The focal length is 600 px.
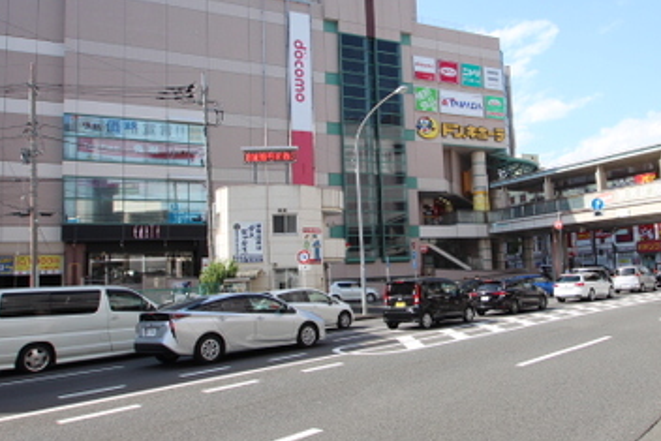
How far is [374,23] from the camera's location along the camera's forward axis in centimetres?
5196

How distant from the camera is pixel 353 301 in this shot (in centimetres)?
3475

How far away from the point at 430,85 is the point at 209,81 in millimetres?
19469

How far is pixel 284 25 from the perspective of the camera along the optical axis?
49005mm

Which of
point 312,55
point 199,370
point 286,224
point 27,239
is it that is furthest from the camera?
point 312,55

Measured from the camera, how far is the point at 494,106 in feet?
182

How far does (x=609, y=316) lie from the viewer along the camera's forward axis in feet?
63.2

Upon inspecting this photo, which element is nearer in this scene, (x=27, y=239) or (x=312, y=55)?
(x=27, y=239)

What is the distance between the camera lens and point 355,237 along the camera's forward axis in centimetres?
5042

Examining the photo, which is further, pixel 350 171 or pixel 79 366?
pixel 350 171

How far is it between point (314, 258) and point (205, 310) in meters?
17.4

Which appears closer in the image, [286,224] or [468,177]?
[286,224]

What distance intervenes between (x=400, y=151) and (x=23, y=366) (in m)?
40.6

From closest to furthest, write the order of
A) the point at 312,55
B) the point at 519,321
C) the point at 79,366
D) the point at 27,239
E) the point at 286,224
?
the point at 79,366 < the point at 519,321 < the point at 286,224 < the point at 27,239 < the point at 312,55

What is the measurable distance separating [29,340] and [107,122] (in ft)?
102

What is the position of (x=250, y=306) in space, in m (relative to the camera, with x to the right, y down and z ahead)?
(-1.80, 2.01, 14.49)

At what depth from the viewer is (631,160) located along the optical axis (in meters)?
43.3

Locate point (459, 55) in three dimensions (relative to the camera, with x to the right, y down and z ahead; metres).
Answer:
(12.13, -15.52, 54.75)

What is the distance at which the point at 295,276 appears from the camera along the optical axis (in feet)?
104

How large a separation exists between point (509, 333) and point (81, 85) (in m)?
36.2

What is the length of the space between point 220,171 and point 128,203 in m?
6.51

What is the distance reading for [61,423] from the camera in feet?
27.4

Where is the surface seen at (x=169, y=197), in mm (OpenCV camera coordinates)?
(-10881, -1617, 43562)
